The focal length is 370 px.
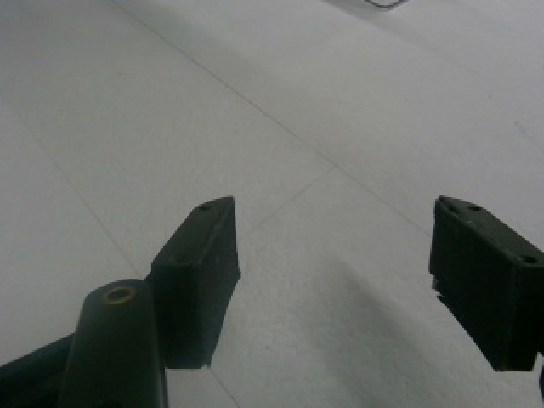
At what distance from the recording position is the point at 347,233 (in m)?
0.15

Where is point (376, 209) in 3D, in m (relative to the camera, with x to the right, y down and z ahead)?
(0.045, 0.003, 0.155)

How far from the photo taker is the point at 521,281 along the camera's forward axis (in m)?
0.06

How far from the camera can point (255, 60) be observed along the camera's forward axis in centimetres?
22.0

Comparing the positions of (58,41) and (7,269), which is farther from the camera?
(58,41)

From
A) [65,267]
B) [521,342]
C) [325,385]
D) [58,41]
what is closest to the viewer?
[521,342]

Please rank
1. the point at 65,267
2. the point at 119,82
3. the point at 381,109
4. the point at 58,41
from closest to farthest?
1. the point at 65,267
2. the point at 381,109
3. the point at 119,82
4. the point at 58,41

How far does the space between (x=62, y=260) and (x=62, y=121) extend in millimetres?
84

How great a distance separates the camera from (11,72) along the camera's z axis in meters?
0.23

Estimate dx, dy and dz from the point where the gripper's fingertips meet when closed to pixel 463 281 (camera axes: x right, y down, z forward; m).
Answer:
(0.025, 0.011, -0.031)

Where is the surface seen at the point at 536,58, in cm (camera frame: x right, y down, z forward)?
(15.8, -8.7, 20.7)

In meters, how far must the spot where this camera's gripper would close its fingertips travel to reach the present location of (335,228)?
0.04

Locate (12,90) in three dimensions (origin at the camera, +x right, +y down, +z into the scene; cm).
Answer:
(-14.3, -6.3, 21.5)

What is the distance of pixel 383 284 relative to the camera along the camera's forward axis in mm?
136

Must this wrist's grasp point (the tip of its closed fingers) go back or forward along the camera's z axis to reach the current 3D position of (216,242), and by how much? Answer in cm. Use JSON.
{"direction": "back", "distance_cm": 2.9}

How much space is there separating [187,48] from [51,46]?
8.5cm

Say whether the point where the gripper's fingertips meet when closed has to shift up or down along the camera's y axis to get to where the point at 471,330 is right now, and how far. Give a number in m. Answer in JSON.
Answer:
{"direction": "down", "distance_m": 0.022}

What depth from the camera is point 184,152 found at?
0.18m

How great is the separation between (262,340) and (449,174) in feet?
0.36

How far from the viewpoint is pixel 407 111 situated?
7.41 inches

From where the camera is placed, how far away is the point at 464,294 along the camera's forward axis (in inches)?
3.17

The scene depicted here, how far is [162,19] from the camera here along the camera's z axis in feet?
0.83

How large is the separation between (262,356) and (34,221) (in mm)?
113

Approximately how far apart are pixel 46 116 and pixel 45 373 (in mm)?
175

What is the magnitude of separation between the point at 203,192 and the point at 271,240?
0.129 feet

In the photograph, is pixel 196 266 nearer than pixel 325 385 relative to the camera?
Yes

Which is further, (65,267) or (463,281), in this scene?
(65,267)
